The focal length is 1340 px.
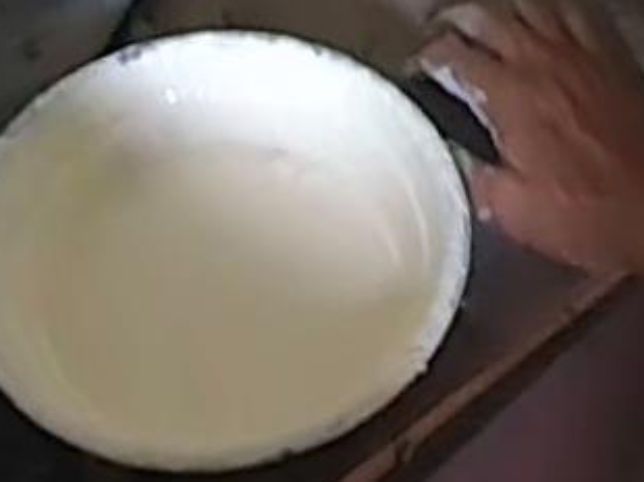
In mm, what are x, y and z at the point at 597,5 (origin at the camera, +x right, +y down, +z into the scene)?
(135, -115, 659)

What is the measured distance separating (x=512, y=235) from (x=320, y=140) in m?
0.10

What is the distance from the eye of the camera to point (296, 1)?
0.68 m

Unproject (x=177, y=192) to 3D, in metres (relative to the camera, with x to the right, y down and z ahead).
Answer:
(-0.063, -0.021, 0.583)

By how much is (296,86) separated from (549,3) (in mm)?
123

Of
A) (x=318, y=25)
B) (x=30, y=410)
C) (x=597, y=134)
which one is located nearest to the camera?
(x=30, y=410)

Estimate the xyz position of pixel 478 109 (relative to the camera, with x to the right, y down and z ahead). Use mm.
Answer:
(68, -57, 585)

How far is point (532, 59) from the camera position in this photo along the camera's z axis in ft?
1.89

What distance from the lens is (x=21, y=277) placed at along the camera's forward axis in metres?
0.54

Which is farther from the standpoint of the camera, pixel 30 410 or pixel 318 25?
pixel 318 25

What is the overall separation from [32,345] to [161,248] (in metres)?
0.07

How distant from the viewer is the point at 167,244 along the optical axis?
571 millimetres

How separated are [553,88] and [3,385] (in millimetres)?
256

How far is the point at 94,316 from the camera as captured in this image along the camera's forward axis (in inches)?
21.44

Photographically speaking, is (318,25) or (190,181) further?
(318,25)

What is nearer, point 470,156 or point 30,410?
point 30,410

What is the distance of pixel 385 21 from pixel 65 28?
156mm

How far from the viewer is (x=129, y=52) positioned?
581 millimetres

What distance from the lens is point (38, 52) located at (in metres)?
0.65

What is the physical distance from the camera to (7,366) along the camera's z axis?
0.51 m

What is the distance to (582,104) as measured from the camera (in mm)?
567

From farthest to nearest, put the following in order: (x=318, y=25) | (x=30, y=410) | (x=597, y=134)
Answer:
(x=318, y=25), (x=597, y=134), (x=30, y=410)
